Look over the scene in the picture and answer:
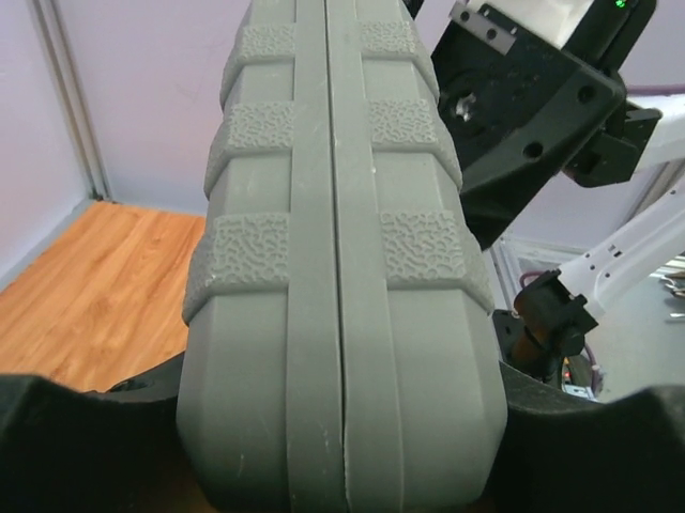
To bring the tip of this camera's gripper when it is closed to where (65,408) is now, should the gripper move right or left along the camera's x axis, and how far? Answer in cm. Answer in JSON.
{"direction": "left", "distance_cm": 2.2}

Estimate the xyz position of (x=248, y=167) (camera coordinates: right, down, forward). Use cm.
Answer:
(-2.0, -1.8, 8.3)

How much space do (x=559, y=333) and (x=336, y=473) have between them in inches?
19.94

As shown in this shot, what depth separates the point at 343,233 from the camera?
7.3 centimetres

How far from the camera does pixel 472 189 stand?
0.638 ft

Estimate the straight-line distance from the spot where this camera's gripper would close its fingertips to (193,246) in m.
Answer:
0.620

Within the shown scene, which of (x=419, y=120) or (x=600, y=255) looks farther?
(x=600, y=255)

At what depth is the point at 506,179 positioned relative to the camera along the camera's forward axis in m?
0.197

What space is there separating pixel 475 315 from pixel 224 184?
53 mm

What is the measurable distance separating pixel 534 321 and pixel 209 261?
515 mm

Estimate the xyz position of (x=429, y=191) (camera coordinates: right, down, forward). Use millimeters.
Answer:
(15, -13, 80)

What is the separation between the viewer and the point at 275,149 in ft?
0.276

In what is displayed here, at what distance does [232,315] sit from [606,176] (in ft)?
1.143

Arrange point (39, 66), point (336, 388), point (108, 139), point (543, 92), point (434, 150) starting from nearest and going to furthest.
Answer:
point (336, 388)
point (434, 150)
point (543, 92)
point (39, 66)
point (108, 139)

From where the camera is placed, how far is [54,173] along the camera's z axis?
700mm

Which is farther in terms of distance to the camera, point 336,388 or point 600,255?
point 600,255

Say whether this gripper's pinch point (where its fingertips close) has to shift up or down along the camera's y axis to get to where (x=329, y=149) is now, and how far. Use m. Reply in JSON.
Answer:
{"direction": "up", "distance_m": 0.041}

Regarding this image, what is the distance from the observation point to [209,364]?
0.062m

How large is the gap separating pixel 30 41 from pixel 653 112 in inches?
31.34

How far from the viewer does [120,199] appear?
83.7cm

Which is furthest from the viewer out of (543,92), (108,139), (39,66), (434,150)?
(108,139)

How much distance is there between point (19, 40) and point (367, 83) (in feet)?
2.454

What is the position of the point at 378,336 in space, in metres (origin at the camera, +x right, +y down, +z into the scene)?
(0.004, 0.011, 0.063)

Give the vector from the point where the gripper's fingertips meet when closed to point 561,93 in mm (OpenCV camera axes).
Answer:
(99, -96, 42)

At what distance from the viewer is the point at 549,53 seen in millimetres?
204

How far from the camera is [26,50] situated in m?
0.611
